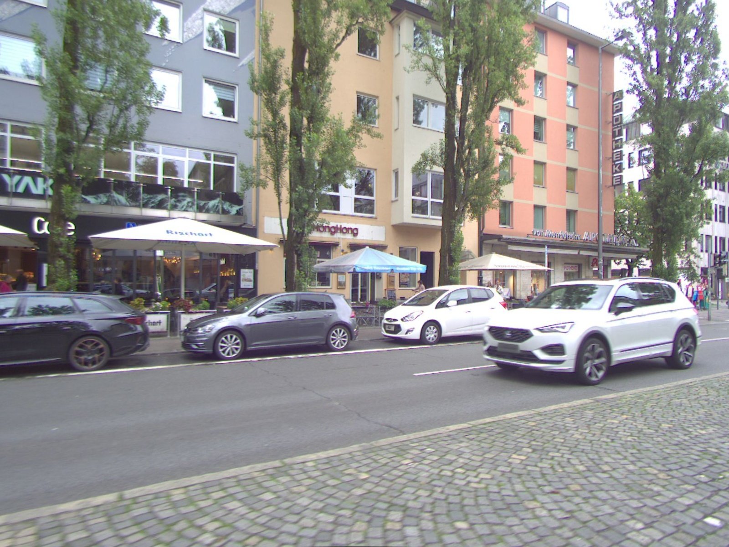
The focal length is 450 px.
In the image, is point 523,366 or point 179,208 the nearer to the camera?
point 523,366

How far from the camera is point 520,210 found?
97.2 feet

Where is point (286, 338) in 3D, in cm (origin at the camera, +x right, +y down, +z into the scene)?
(-177, 141, 1015)

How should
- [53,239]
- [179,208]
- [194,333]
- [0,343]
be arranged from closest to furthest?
[0,343] < [194,333] < [53,239] < [179,208]

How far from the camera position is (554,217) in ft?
102

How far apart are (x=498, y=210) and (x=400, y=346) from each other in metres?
20.7

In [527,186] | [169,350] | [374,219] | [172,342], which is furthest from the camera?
[527,186]

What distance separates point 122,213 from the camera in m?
17.8

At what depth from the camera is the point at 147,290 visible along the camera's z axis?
18.9 metres

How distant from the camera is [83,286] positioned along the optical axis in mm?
17749

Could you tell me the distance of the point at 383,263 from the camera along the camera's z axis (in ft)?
55.5

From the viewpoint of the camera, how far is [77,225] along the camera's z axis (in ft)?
56.5

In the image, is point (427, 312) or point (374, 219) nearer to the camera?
point (427, 312)

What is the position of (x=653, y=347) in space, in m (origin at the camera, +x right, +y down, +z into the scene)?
(5.06, 1.24, 7.90)

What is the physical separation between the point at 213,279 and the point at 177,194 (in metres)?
6.73

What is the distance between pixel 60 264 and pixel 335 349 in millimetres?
8296

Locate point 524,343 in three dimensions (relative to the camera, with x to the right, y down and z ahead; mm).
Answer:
(2768, 1175, 7798)

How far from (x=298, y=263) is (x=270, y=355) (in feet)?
22.1

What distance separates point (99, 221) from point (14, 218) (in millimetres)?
2676

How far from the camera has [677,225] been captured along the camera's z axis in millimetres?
26612

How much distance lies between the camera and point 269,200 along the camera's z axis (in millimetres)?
21293

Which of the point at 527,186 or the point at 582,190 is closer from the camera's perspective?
the point at 527,186

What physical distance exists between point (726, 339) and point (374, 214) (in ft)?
52.2
